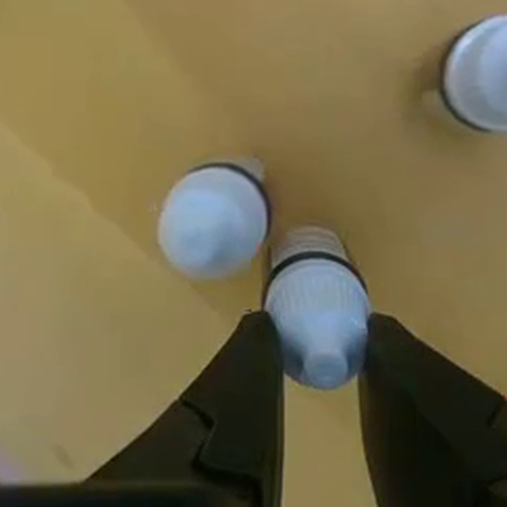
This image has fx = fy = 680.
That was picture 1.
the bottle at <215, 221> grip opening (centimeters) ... 1.7
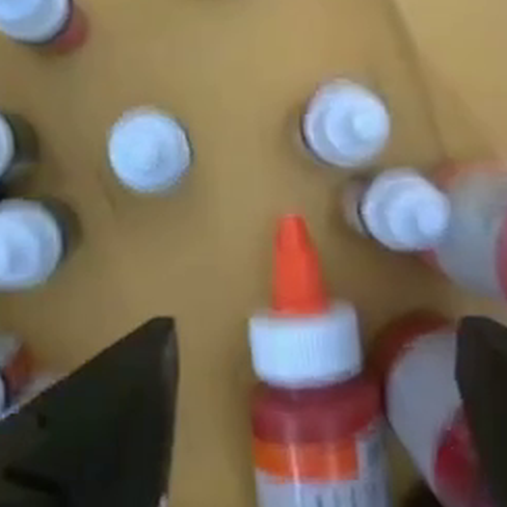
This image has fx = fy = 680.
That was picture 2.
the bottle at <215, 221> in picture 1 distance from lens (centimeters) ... 10.1
